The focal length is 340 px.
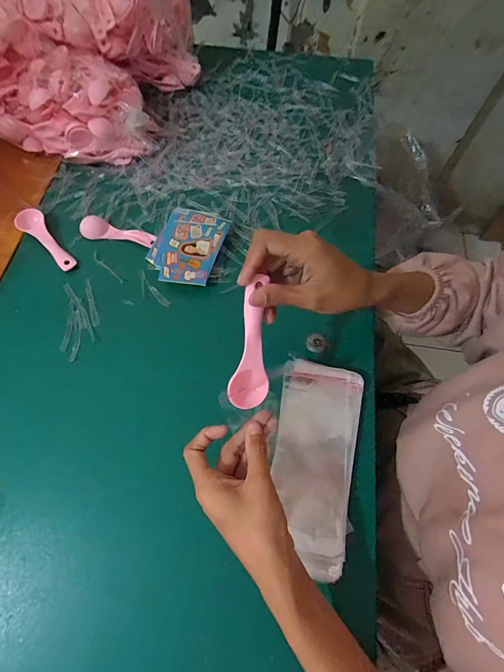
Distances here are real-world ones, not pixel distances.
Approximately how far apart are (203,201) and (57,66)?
0.26 meters

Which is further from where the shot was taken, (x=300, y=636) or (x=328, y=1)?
(x=328, y=1)

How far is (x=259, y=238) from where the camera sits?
25.7 cm

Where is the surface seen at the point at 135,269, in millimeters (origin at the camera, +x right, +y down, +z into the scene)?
(-153, -87, 442)

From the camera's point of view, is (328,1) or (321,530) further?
(328,1)

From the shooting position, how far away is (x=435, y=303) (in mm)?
337

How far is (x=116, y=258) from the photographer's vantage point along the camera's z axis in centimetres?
45.0

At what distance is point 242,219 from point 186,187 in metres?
0.10

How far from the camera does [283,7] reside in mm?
893

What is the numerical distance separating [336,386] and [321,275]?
153 mm

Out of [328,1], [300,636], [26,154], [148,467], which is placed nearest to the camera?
[300,636]

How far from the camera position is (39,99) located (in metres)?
0.45

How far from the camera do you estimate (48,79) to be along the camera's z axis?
0.45m

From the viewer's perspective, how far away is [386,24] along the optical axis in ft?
2.83

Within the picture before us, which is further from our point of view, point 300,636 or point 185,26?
point 185,26

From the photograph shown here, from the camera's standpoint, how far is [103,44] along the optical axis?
499mm

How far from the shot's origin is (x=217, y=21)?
1.00 meters

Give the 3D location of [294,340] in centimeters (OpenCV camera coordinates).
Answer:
(5.1, 0.5, 39.9)

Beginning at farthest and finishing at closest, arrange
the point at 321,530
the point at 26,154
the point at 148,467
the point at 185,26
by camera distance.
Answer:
the point at 185,26 → the point at 26,154 → the point at 148,467 → the point at 321,530

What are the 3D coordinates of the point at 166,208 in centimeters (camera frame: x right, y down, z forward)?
(-12.1, -18.0, 47.7)

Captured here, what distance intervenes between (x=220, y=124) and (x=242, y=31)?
0.70 metres

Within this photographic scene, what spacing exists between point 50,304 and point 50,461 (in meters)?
0.19

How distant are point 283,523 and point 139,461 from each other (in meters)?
0.27
